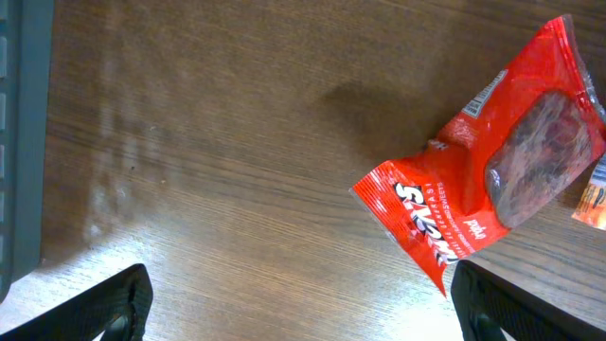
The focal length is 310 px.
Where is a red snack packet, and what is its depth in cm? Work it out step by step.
Position in the image: (449, 195)
Opposite edges: (465, 107), (546, 202)
Size in pixels = sqrt((546 - 465)^2 + (202 - 107)^2) = 125 px
Physical size: about 7.6 cm
Depth = focal length * physical size / size in pixels = 310 * 7.6 / 125 = 18.8 cm
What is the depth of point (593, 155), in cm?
18.9
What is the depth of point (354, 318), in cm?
27.0
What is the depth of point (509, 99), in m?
0.174
